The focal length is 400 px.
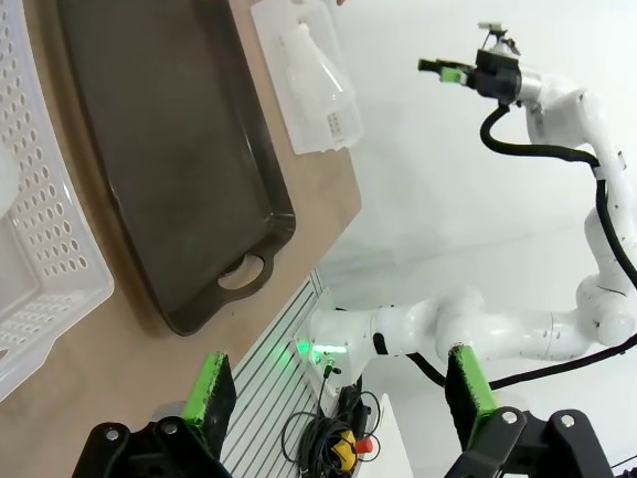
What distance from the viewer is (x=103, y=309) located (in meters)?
0.29

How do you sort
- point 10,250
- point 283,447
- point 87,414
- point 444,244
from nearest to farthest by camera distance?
point 10,250 → point 87,414 → point 283,447 → point 444,244

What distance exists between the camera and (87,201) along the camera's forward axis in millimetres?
289

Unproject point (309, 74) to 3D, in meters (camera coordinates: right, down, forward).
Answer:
(-0.014, -0.256, 0.590)

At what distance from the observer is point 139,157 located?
1.129 ft

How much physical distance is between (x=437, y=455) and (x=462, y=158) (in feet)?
4.45

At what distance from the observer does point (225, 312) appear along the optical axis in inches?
17.02

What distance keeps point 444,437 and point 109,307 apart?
1697 mm

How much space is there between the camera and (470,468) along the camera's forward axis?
7.2 cm

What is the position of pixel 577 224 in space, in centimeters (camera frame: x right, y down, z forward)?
(86.3, -4.8, 114.3)

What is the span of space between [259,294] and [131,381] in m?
0.23

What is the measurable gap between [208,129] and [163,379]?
282 millimetres

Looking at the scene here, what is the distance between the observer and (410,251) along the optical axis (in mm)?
1399

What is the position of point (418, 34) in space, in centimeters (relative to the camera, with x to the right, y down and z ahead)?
(30.3, -62.1, 108.5)

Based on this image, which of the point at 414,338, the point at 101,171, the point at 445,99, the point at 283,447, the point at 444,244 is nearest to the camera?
the point at 101,171

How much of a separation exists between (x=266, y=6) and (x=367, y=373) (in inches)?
53.14

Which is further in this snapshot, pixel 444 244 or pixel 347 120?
pixel 444 244

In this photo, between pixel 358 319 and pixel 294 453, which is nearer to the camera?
pixel 294 453

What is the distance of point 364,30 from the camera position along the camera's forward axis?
3.715 ft

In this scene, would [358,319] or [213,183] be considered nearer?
[213,183]

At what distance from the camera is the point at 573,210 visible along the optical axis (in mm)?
1129

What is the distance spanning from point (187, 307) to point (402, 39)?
3.519 ft

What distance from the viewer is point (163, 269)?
35.3 centimetres
